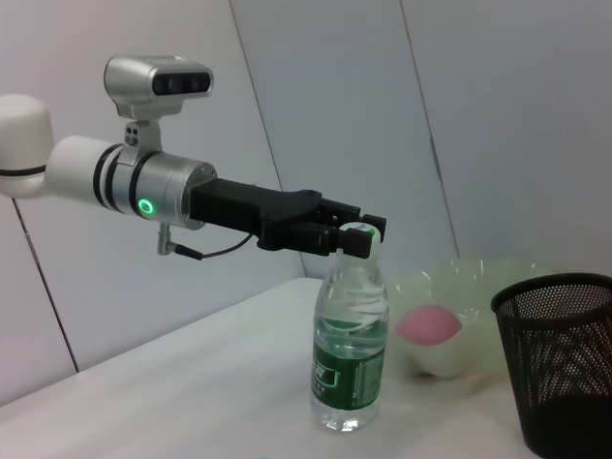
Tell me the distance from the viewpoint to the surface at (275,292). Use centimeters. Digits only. 99.2
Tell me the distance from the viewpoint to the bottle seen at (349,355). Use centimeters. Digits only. 45.8
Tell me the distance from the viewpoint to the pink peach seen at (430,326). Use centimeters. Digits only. 53.1
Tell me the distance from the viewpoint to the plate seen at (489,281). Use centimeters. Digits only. 64.8
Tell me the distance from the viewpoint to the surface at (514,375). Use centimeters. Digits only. 40.1
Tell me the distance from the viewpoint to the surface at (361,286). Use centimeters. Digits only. 44.9
